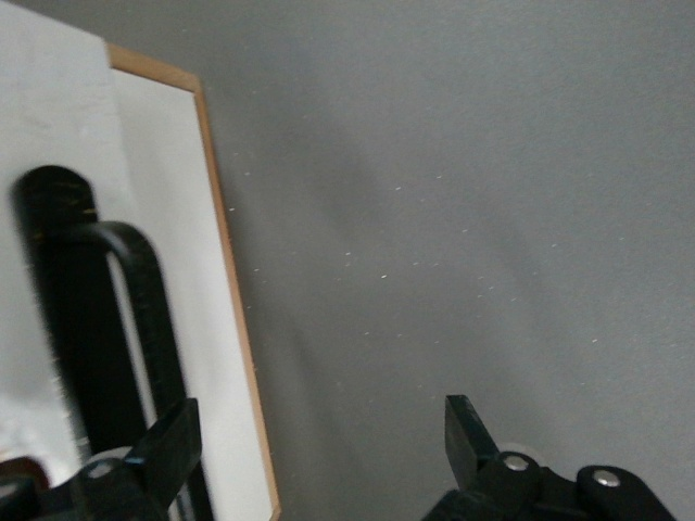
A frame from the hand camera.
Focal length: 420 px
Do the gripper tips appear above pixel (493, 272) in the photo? no
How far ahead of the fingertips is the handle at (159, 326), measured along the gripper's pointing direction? roughly 1.0 cm
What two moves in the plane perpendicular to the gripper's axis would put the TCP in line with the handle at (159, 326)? 6.8 cm to the left; 3.6 cm up
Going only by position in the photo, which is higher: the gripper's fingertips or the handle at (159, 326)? the handle at (159, 326)
